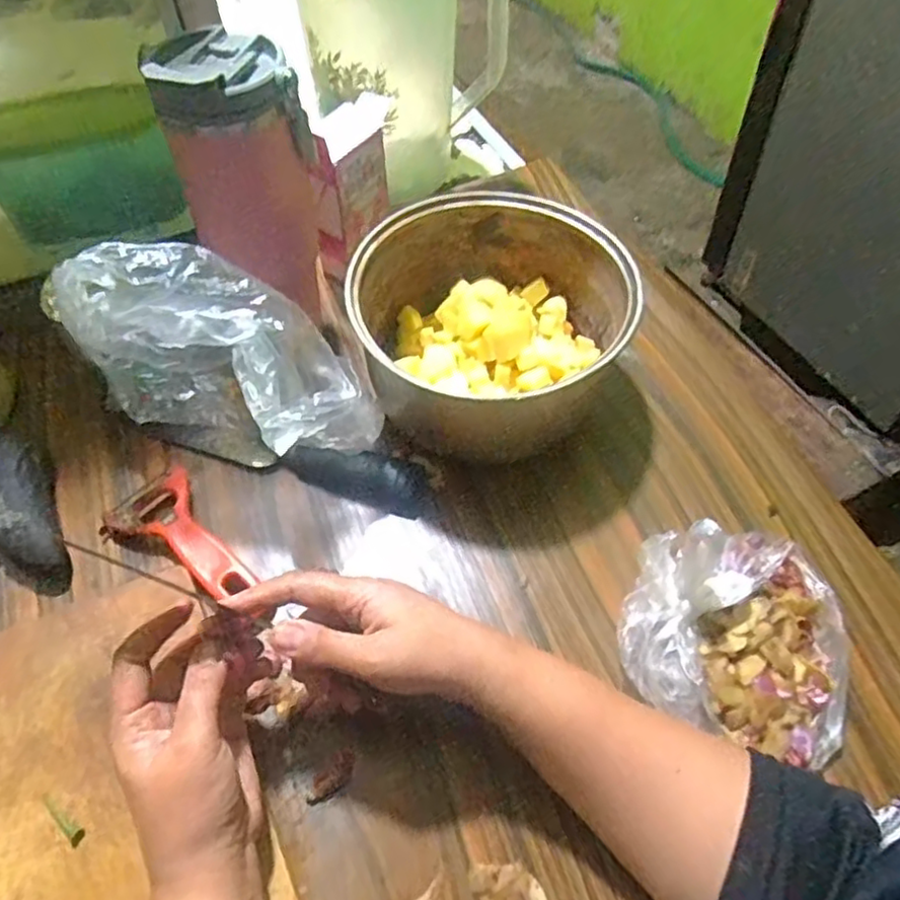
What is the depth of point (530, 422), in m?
0.47
